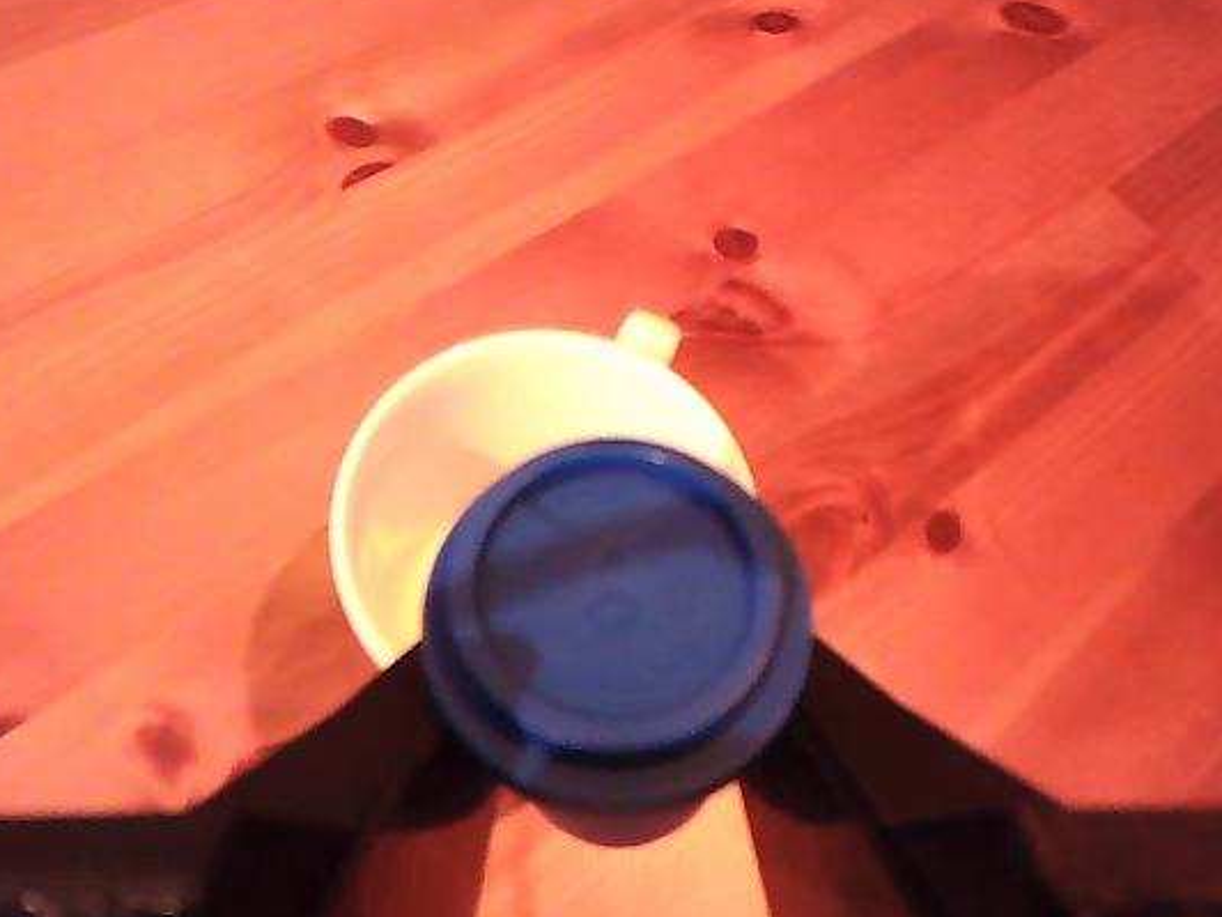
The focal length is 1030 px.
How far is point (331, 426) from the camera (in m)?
0.28
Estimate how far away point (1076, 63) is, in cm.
40.4
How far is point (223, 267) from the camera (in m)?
0.30
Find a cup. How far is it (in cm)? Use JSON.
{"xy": [508, 396], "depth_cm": 21.7}
